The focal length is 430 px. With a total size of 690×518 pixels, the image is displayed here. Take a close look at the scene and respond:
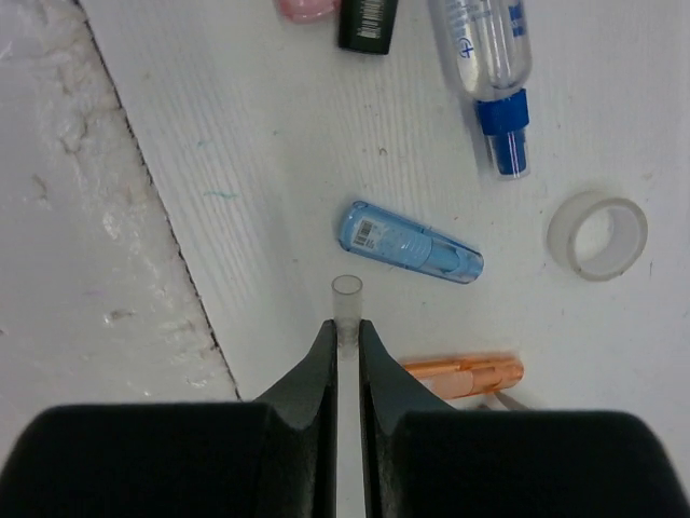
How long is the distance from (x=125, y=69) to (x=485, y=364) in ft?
0.824

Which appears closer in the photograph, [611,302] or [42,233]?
[42,233]

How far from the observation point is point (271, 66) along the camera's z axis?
0.194 metres

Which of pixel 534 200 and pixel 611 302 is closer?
pixel 534 200

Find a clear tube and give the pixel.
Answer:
[346,295]

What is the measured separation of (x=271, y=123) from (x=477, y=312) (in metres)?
0.162

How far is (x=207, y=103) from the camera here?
0.641ft

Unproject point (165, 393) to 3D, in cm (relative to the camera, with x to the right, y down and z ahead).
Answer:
(-10.8, 7.3, 24.2)

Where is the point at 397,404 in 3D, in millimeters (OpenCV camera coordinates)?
(8, 25, 76)

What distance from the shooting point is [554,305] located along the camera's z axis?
0.270 m

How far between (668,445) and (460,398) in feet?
0.653

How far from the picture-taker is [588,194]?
0.238 meters

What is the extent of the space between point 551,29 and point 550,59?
14 mm

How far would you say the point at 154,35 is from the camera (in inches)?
7.17

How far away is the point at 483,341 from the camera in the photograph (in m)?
0.271

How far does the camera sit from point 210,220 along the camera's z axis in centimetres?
21.5

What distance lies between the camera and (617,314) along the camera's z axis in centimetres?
28.1
